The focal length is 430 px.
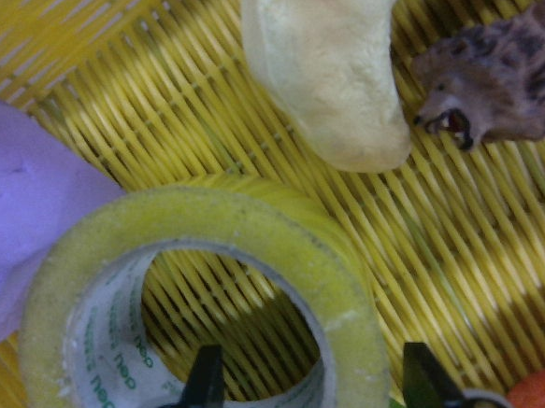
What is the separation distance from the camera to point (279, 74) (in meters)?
0.12

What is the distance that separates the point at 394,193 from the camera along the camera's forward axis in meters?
0.16

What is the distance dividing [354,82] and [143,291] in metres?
0.12

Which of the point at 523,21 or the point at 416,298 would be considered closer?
the point at 523,21

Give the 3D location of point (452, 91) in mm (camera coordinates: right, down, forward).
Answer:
(51, -32, 123)

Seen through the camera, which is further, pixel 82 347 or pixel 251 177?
pixel 251 177

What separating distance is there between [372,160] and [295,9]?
1.99 inches

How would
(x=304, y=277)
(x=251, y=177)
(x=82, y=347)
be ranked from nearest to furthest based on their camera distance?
1. (x=304, y=277)
2. (x=82, y=347)
3. (x=251, y=177)

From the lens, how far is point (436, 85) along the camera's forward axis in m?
0.13

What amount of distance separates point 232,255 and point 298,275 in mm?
19

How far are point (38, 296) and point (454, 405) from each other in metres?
0.12

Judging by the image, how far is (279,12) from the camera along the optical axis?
117 mm

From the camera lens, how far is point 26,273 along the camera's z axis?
0.12m

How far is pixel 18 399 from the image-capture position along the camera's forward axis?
0.611 ft

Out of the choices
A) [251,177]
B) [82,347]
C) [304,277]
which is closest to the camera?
[304,277]

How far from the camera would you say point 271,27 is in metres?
0.12

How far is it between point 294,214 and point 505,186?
81 millimetres

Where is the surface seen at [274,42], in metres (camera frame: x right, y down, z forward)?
(0.001, -0.044, 0.120)

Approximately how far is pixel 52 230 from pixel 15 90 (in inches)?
2.64

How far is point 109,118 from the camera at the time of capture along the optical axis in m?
0.17

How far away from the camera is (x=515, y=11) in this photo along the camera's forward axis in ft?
0.47

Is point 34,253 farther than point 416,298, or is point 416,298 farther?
point 416,298

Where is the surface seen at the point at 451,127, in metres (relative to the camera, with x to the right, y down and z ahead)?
(0.052, -0.022, 0.126)
